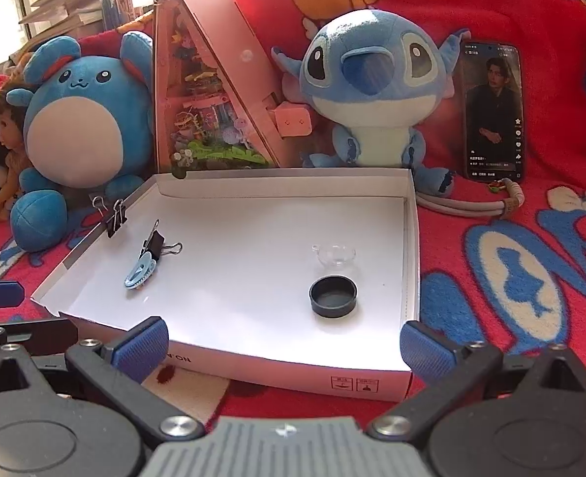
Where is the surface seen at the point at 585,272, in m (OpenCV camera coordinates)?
(0.243, 0.029, 0.233)

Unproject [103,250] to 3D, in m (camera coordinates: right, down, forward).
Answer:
(-0.194, 0.012, 0.341)

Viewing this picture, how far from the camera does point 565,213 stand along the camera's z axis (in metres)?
0.294

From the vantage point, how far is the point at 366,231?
0.322 meters

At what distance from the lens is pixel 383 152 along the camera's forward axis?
346 millimetres

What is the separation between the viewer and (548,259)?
0.253m

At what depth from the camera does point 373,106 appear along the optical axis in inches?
12.36

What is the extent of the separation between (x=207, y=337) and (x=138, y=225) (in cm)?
19.0

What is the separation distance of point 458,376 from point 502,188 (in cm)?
34.6

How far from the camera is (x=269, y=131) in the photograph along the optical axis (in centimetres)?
37.9

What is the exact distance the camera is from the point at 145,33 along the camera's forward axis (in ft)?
1.304

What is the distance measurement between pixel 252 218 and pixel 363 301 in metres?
0.155

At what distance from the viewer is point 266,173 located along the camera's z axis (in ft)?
1.249

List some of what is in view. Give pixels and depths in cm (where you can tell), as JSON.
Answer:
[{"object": "clear small cup", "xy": [334, 256]}, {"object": "black cap", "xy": [334, 296], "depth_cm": 25.9}, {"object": "black binder clip", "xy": [154, 244], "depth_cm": 33.2}, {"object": "white shallow box", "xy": [410, 234]}, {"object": "blue Stitch", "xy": [371, 81], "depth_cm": 29.8}, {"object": "light blue clip", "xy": [140, 272], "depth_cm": 30.0}]

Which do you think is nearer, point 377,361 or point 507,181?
point 377,361

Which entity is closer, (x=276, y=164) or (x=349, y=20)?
(x=349, y=20)

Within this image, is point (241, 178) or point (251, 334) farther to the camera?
point (241, 178)

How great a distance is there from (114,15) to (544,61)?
1.908 ft
